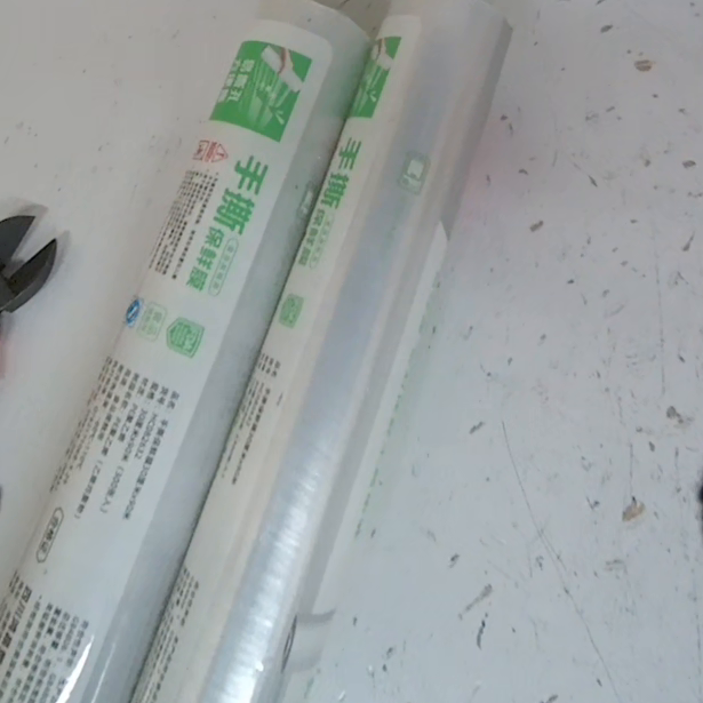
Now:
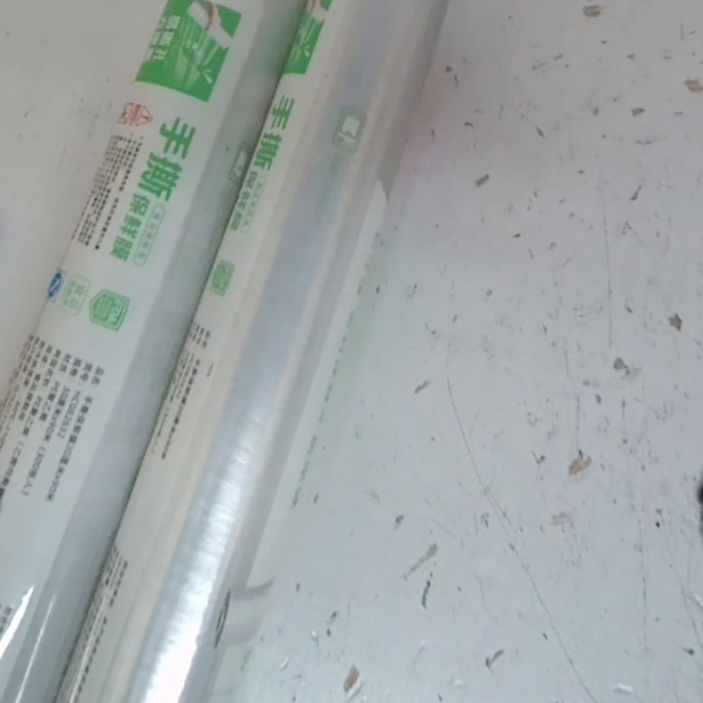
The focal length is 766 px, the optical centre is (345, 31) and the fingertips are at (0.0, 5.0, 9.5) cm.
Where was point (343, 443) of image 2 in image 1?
[400, 479]
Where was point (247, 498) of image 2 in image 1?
[314, 525]
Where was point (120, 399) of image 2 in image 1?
[192, 423]
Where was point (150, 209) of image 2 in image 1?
[224, 242]
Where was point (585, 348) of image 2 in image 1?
[638, 395]
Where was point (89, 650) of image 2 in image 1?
[160, 668]
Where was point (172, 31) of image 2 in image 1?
[246, 74]
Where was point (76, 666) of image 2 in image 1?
[145, 684]
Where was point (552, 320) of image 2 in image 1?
[605, 366]
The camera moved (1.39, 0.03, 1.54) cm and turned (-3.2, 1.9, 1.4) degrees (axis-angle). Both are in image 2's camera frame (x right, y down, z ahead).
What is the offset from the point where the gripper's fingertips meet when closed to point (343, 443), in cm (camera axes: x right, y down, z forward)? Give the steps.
Same point in image 1: (400, 479)
Lens distortion: small
Without the rotation = (400, 479) rotated by (3.2, -1.9, -1.4) degrees = (383, 421)
Parallax in x = 383 - 343 = 40 px
Pixels from centre = 383 - 345 = 38 px
Depth = (focal length × move right - pixels from centre × move ahead) / parallax = (766 × 1.39 - 38 × 1.54) / 40 = (1064.74 - 58.52) / 40 = 1006.22 / 40 = 25.2 cm
Right of the camera ≈ -0.1 cm
Down from the camera ≈ 12.7 cm
Offset = (right, down, depth) - fingertips = (-0.1, 12.7, 25.2) - (0.0, 5.0, 9.5) = (-0.1, 7.7, 15.7) cm
Between the fingers? no
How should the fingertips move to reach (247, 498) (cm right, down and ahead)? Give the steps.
Same point in image 1: (314, 525)
Lens distortion: small
Without the rotation = (314, 525) rotated by (3.2, -1.9, -1.4) degrees = (301, 468)
Parallax in x = 301 - 247 = 54 px
Pixels from centre = 301 - 345 = -44 px
Depth = (focal length × move right - pixels from centre × move ahead) / parallax = (766 × 1.39 - (-44) × 1.54) / 54 = (1064.74 - (-67.76)) / 54 = 1132.5 / 54 = 21.0 cm
Right of the camera ≈ -2.7 cm
Down from the camera ≈ 12.1 cm
Offset = (right, down, depth) - fingertips = (-2.7, 12.1, 21.0) - (0.0, 5.0, 9.5) = (-2.7, 7.1, 11.5) cm
Between the fingers? no
